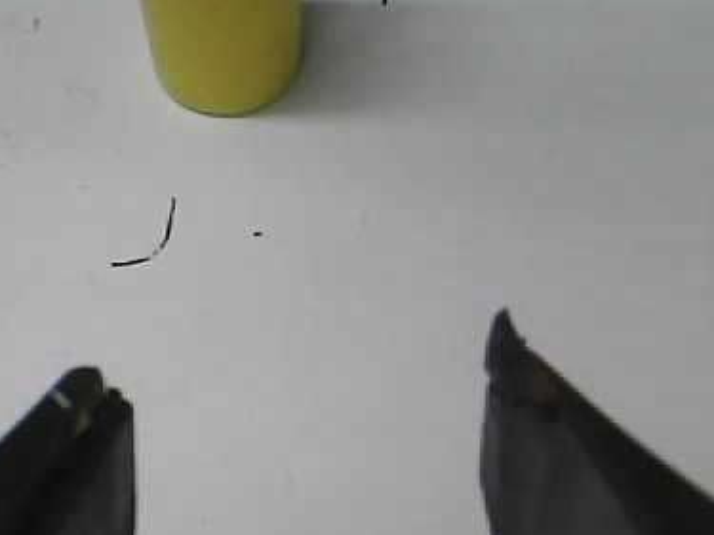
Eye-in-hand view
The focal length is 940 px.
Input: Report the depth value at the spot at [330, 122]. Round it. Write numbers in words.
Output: Fifteen inches
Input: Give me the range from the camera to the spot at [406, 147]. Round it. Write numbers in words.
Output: Fifteen inches
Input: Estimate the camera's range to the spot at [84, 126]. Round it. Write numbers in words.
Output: Fifteen inches
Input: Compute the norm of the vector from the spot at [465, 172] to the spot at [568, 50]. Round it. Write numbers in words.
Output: Three inches
